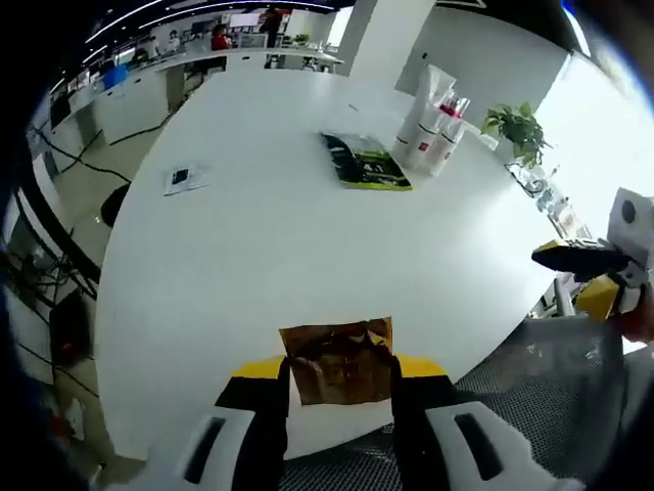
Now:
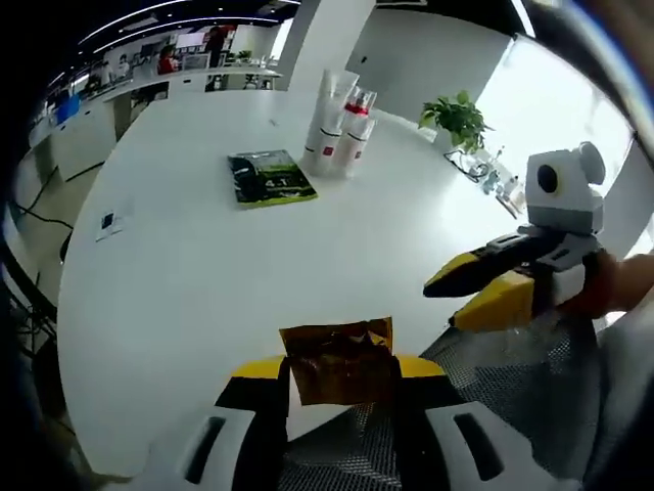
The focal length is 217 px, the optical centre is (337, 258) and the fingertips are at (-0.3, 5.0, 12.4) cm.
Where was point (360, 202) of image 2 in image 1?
[441, 200]
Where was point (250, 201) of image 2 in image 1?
[352, 181]
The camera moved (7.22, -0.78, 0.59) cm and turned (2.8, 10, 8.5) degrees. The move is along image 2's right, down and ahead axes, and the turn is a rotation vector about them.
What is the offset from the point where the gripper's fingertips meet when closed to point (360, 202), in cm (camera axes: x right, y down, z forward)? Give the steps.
Match in image 1: (441, 200)
Lens distortion: too large to triangulate
Depth ≈ 34.2 cm
Right of the camera ≈ 3.7 cm
Down from the camera ≈ -9.2 cm
From the fingertips = (right, down, depth) - fingertips = (3.7, -9.2, 34.2) - (-0.3, 5.0, 12.4) = (4.0, -14.2, 21.8) cm
Between the fingers? no
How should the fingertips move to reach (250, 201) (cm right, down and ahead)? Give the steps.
Match in image 1: (352, 181)
Lens distortion: too large to triangulate
Depth ≈ 26.3 cm
Right of the camera ≈ -11.4 cm
Down from the camera ≈ -7.6 cm
From the fingertips = (right, down, depth) - fingertips = (-11.4, -7.6, 26.3) - (-0.3, 5.0, 12.4) = (-11.1, -12.6, 13.9) cm
Between the fingers? no
